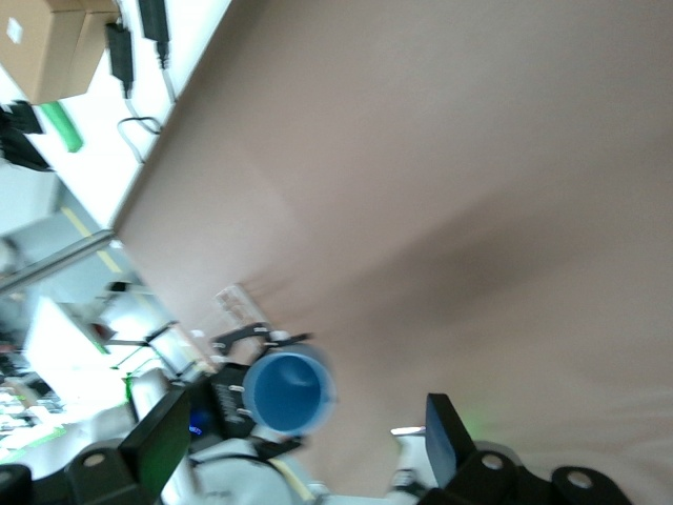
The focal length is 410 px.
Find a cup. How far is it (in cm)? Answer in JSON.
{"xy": [286, 390], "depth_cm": 39.0}
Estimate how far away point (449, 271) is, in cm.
71.3
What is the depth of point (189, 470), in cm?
39.0
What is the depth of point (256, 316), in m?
1.102
